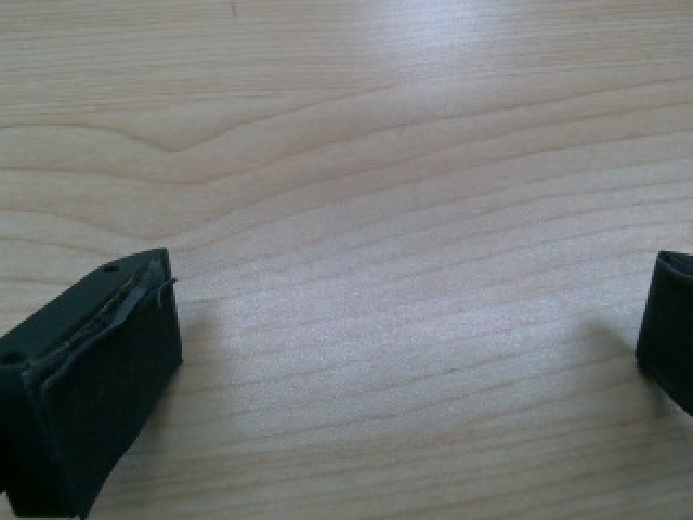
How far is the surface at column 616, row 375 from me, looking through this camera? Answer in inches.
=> Approx. 4.9 inches.
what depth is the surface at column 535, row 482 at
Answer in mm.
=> Approx. 115 millimeters.
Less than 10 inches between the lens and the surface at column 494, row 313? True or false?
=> True.
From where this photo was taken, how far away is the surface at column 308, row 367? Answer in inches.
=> Approx. 4.9 inches.
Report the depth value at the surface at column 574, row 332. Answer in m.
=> Approx. 0.128 meters.
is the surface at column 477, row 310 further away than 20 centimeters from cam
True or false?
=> False.
